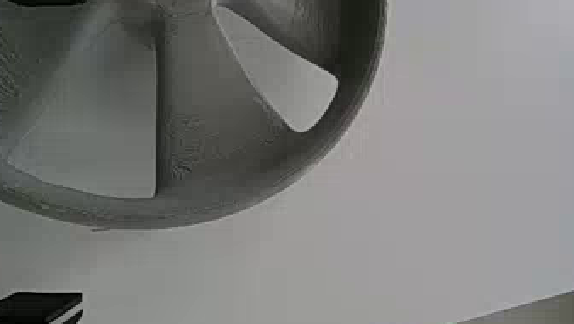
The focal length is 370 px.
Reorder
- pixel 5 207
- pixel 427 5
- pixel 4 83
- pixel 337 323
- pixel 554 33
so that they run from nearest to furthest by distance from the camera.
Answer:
pixel 4 83, pixel 5 207, pixel 337 323, pixel 427 5, pixel 554 33

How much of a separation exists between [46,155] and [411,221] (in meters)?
0.303

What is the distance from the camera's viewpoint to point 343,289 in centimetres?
31.7

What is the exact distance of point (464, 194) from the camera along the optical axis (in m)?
0.347

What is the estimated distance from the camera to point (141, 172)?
0.912 feet

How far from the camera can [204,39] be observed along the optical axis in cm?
19.5

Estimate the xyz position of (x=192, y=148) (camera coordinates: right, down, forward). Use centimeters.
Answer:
(-5.3, -0.8, 20.5)

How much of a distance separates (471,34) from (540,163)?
0.144m

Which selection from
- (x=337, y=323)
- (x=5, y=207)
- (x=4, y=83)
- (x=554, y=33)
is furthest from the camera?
(x=554, y=33)

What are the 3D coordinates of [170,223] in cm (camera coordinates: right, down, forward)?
(-5.7, 3.0, 17.7)

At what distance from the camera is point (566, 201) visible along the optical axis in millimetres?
376

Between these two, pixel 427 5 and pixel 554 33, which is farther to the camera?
pixel 554 33

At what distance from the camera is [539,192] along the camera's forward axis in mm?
368

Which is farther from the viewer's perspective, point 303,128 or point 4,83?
point 303,128

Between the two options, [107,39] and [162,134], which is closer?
[162,134]

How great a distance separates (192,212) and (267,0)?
0.134 metres

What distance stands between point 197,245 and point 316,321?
11.9cm

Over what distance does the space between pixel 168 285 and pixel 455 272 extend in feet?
0.828

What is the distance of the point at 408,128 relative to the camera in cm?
33.4

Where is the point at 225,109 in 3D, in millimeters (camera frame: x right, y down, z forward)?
(-36, -30, 210)

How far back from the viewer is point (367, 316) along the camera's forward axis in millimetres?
322

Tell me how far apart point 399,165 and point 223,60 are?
0.196 meters

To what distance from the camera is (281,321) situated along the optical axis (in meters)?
0.303
